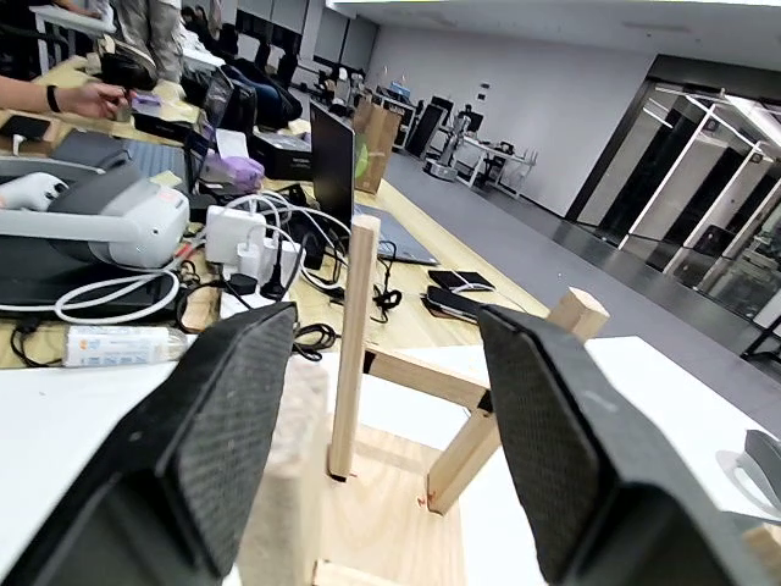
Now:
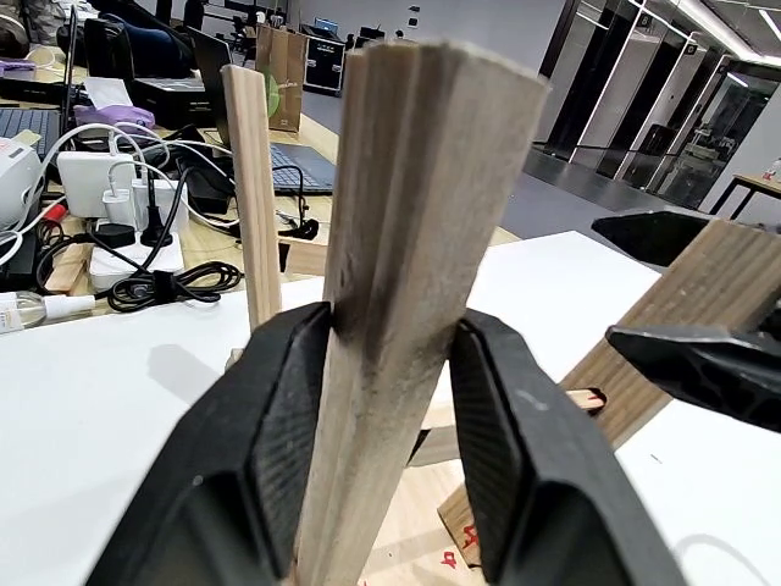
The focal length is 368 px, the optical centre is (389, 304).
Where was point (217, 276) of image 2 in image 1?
[318, 335]
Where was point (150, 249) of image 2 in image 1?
[268, 301]
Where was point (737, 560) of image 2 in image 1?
out of view
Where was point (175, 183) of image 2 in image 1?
[297, 247]
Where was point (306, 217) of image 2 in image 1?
[389, 287]
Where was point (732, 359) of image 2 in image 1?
out of view
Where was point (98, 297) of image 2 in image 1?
hidden
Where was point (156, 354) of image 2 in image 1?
hidden
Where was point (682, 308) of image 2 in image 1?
out of view
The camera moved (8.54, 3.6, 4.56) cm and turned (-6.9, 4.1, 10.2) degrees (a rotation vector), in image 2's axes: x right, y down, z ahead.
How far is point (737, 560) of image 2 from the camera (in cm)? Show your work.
Match in image 1: out of view, so can't triangulate
Estimated depth ≈ 30.8 cm
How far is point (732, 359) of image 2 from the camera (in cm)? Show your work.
Match in image 1: out of view, so can't triangulate
Estimated depth ≈ 11.7 cm
